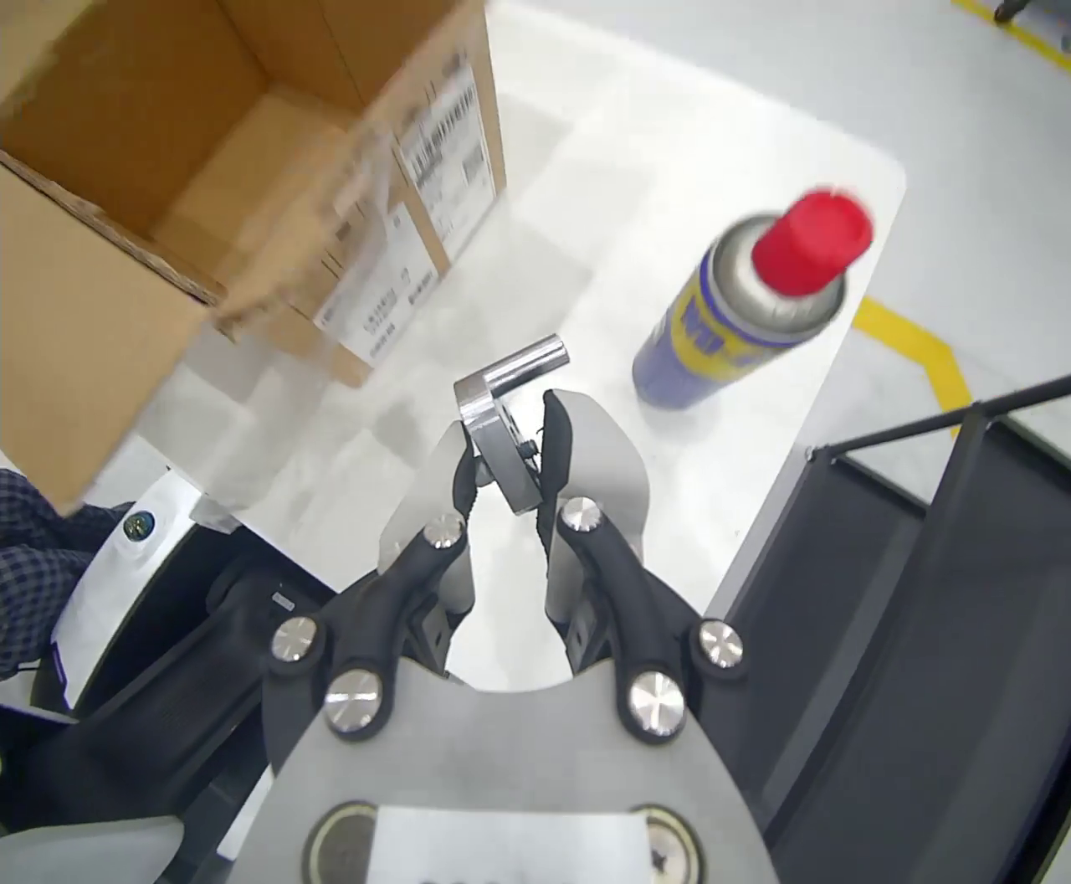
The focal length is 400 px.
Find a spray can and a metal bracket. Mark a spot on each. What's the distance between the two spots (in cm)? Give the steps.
Spray can: pixel (764, 290), depth ≈ 16.1 cm
Metal bracket: pixel (507, 455), depth ≈ 11.3 cm
Gap in the image plane ≈ 12.5 cm
Depth gap = 16.1 − 11.3 = 4.8 cm
Distance = √(gap in the image plane² + depth gap²) = √(12.5² + 4.8²) = 13.4 cm
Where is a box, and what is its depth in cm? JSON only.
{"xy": [198, 161], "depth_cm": 38.9}
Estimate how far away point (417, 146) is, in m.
0.241
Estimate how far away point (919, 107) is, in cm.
103.6
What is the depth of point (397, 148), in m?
0.228
